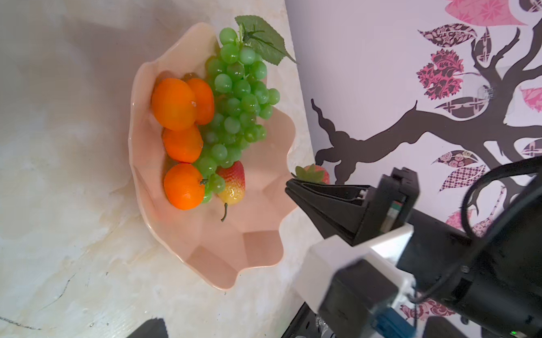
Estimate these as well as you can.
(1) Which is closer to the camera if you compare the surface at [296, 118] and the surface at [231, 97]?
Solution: the surface at [231, 97]
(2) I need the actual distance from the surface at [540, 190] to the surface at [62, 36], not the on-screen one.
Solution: 13.9 in
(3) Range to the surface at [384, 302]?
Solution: 5.1 in
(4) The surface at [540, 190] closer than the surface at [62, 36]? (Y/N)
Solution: Y
